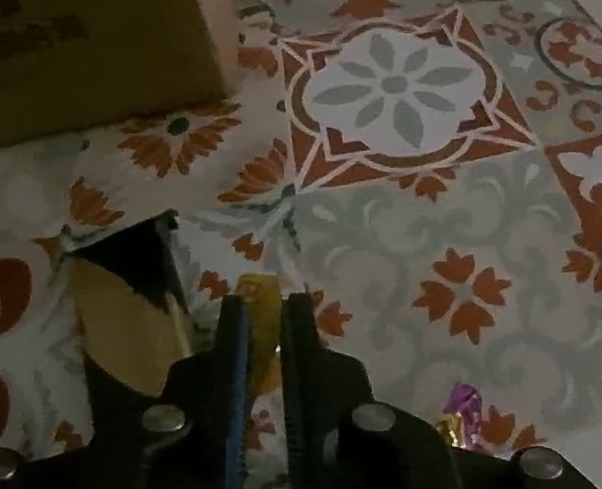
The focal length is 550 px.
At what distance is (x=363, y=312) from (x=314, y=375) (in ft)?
0.223

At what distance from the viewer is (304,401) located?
0.087 m

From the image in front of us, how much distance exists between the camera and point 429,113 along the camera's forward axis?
200mm

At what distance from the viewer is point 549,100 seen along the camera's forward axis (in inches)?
7.59

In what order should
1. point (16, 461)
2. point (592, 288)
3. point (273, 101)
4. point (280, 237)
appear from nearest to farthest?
point (16, 461) → point (592, 288) → point (280, 237) → point (273, 101)

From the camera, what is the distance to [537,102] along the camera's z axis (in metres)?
0.194

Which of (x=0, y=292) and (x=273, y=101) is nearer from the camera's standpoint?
(x=0, y=292)

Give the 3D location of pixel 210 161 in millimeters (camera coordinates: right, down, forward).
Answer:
(-34, -31, 205)

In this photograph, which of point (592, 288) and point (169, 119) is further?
point (169, 119)

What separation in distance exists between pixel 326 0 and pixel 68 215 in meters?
0.164

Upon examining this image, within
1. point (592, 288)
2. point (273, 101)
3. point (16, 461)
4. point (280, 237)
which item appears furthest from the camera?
point (273, 101)

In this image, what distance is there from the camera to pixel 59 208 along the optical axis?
0.204 metres

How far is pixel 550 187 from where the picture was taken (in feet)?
0.562

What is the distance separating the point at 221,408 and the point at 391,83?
166mm

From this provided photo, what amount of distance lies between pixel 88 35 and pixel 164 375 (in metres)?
0.128

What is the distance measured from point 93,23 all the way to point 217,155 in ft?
0.226

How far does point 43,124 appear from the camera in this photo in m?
0.222

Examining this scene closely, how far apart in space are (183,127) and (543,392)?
0.545 feet

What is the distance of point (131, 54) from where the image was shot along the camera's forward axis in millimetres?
195

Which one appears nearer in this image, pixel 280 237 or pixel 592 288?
pixel 592 288

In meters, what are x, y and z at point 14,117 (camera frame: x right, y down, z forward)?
(-0.127, -0.053, 0.216)

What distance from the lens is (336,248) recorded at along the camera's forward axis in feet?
0.567

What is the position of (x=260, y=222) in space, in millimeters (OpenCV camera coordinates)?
(-14, -7, 184)
